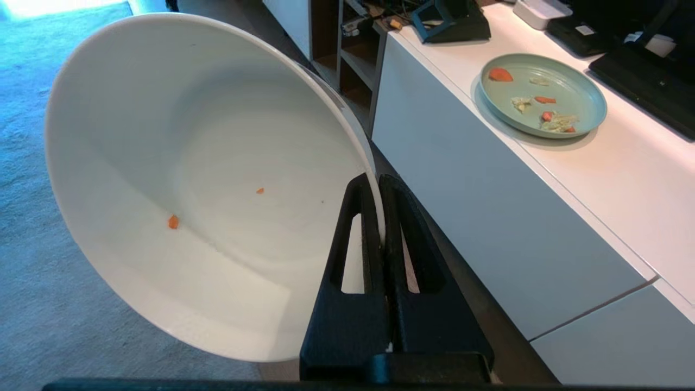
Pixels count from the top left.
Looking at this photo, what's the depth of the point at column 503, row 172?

Close to 55.1 cm.

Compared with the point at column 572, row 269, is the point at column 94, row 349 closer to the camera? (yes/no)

No

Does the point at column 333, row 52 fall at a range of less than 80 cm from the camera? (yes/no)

No

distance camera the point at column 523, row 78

About 60.6 cm.

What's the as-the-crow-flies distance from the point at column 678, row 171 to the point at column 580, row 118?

I'd say 15.5 cm.

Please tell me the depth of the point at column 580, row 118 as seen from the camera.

Depth: 54.3 cm.

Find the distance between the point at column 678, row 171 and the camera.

Roughly 51.2 cm from the viewpoint.

